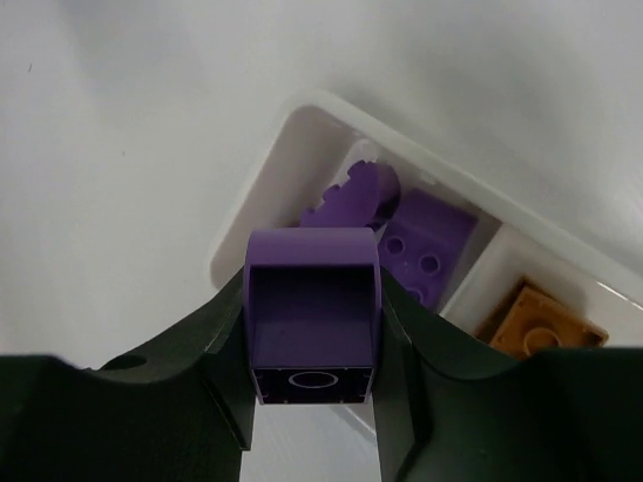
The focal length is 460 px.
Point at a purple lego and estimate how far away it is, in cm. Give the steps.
Location: (311, 279)
Edges: (312, 229), (312, 402)
Apparent span = 402 - 229 = 173 px
Physical span ≈ 4.6 cm
Distance = focal length · physical span / apparent span = 460 · 4.6 / 173 = 12.2 cm
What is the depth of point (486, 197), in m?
0.150
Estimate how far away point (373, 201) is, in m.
0.191
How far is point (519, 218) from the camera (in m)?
0.155
